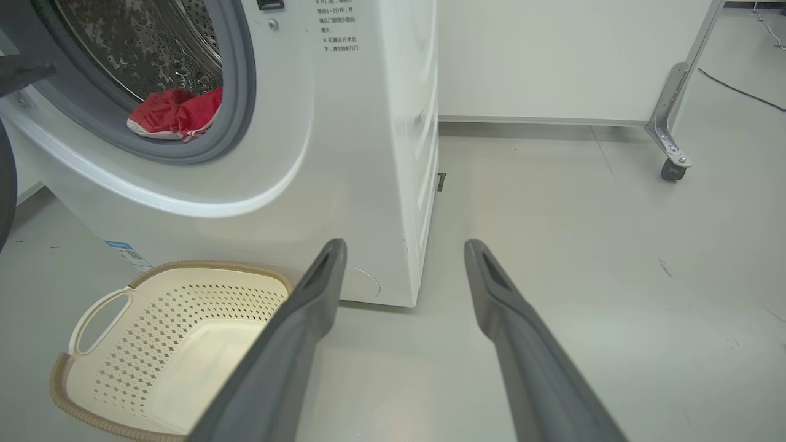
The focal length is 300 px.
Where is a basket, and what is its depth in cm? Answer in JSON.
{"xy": [137, 385], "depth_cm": 43.9}
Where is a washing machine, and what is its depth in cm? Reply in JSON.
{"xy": [307, 170], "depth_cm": 32.7}
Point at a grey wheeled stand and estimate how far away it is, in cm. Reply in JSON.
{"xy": [678, 163], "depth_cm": 68.4}
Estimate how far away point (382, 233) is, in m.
0.381
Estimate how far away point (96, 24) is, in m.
0.402
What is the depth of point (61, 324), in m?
0.574
